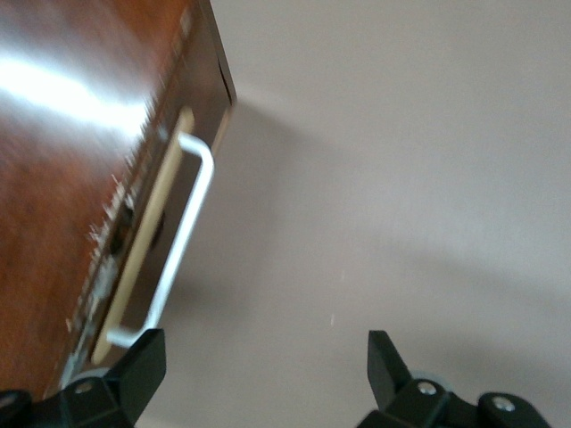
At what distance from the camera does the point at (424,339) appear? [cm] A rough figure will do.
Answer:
43cm
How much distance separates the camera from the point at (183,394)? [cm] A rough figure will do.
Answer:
41cm
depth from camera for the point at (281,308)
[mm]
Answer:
420mm
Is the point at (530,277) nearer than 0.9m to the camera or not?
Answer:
yes
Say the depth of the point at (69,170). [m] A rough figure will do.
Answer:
0.21m
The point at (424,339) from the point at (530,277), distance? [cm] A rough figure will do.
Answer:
16cm
